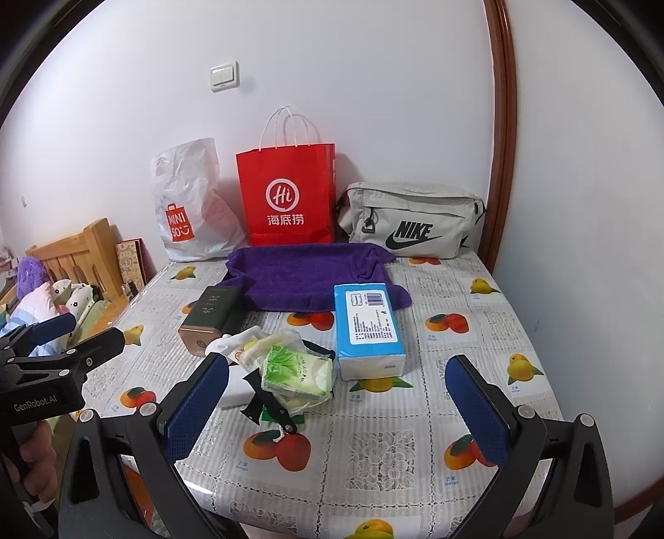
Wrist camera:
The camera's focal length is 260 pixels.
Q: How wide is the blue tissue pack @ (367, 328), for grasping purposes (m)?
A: 0.089
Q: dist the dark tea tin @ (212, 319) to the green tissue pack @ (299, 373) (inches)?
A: 7.1
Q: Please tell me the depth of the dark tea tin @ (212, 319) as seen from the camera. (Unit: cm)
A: 36.0
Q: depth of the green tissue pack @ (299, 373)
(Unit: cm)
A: 27.2
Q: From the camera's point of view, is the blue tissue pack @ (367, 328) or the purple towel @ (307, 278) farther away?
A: purple towel
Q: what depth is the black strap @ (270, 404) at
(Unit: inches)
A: 11.0
